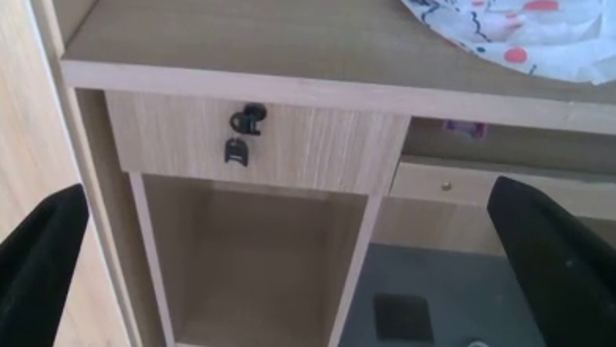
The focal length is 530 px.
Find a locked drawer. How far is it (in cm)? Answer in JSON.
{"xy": [186, 138], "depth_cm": 52.6}
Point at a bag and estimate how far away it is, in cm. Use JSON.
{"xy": [561, 8], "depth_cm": 44.2}
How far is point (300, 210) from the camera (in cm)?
107.4
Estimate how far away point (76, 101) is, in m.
0.508
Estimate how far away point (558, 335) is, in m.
0.103
